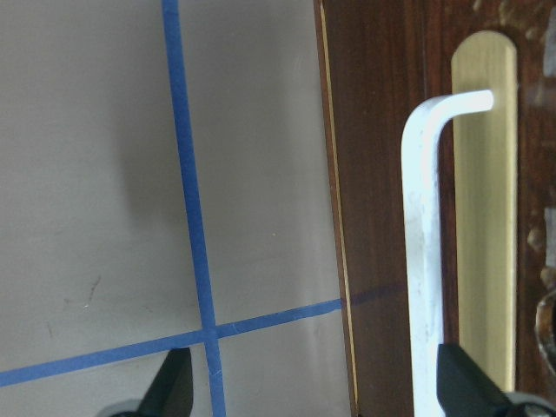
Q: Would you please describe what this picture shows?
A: A pair of dark gripper fingers is at the bottom edge of the view, with a pale grey surface crossed by blue lines on the left and a dark brown panel bearing a white handle on a beige plate on the right.
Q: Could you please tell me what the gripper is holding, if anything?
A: The gripper's fingers are apart and don't appear to be holding anything.
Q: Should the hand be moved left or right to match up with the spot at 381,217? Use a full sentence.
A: The side of the gripper that the spot at 381,217 is on is the right.
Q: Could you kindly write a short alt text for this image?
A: A white handle on a dark brown panel beside a grey surface with blue lines, seen from a gripper's camera.
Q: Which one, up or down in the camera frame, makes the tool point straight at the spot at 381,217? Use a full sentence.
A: In my own camera frame, to point at the spot at 381,217 I have to go up.
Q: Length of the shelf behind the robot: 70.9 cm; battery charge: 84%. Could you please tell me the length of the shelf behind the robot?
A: 70.9 cm
